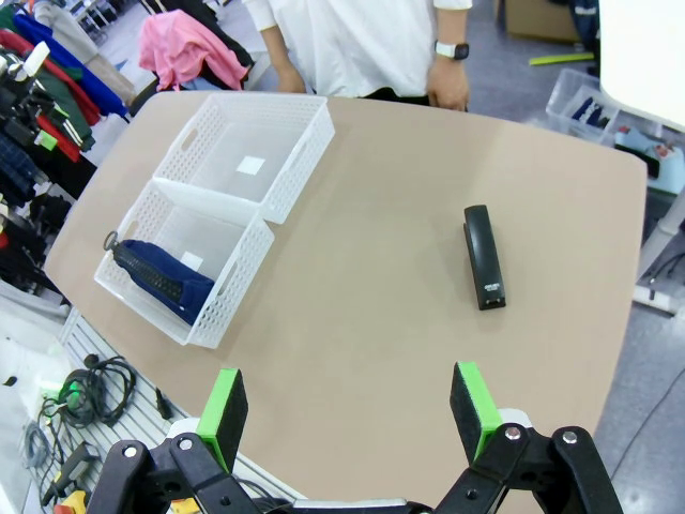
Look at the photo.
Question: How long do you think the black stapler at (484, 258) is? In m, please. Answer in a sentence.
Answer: I'd put the black stapler at (484, 258) at 0.12 metres.

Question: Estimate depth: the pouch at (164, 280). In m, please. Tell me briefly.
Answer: Approximately 0.51 metres.

